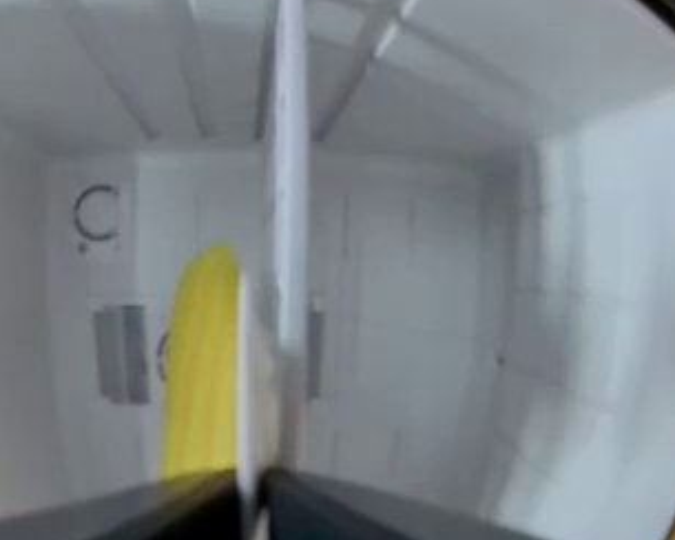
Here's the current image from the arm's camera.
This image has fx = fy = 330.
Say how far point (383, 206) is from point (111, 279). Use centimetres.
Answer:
22.8 cm
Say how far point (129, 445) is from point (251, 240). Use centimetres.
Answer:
20.6 cm
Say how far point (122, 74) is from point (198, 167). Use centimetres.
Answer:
11.1 cm
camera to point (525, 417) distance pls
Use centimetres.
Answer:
24.2 cm
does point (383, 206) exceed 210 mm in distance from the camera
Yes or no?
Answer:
Yes
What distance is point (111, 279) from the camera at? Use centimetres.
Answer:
22.0 cm
